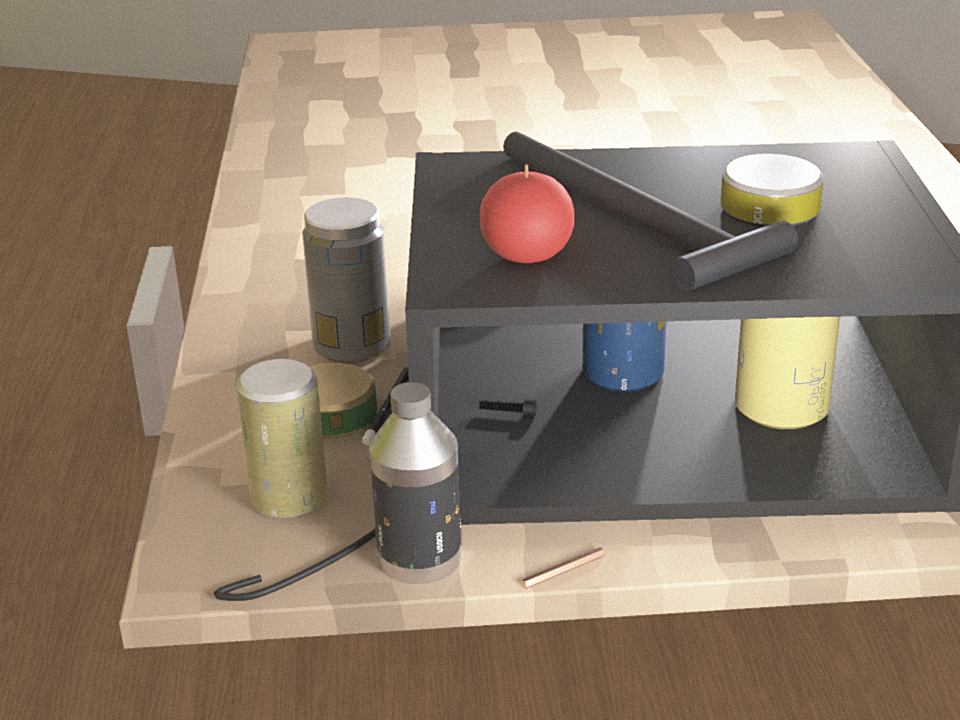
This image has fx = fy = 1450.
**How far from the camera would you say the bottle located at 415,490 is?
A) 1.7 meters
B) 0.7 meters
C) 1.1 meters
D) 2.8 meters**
C

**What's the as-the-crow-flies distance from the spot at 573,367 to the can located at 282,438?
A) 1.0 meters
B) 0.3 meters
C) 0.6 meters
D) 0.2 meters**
B

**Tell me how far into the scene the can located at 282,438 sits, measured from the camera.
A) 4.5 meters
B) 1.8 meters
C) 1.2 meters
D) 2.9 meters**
C

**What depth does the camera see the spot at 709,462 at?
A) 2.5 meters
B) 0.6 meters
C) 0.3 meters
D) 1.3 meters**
D

